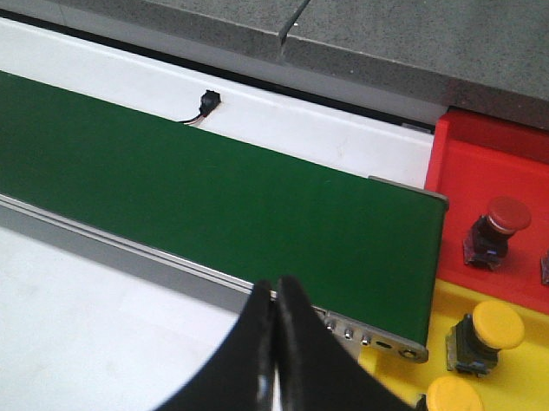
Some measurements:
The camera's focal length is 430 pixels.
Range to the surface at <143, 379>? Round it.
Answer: around 36 cm
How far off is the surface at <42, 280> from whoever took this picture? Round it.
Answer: around 42 cm
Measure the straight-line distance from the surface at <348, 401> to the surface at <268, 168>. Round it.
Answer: around 37 cm
